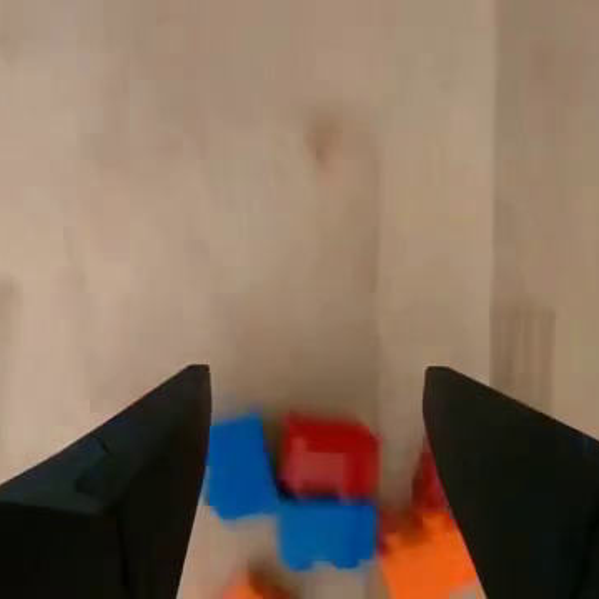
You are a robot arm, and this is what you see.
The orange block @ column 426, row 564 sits 138 millimetres from the gripper's fingertips.
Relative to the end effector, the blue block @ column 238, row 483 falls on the left.
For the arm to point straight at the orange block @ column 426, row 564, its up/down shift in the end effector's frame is 110 millimetres down.
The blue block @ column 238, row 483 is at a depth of 196 millimetres.
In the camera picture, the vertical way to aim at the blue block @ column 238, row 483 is down.
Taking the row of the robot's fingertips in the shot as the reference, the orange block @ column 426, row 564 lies below it.
